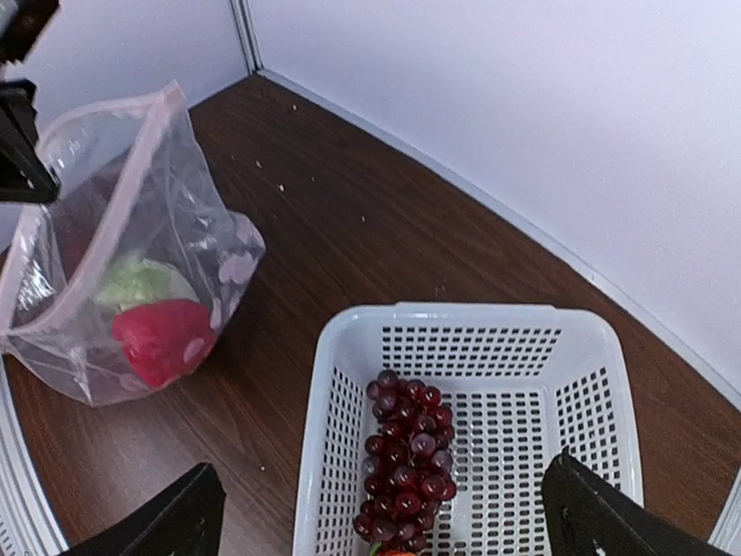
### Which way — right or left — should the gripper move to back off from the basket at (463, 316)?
left

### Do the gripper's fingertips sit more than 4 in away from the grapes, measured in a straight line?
Yes.

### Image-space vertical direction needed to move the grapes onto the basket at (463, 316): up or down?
up

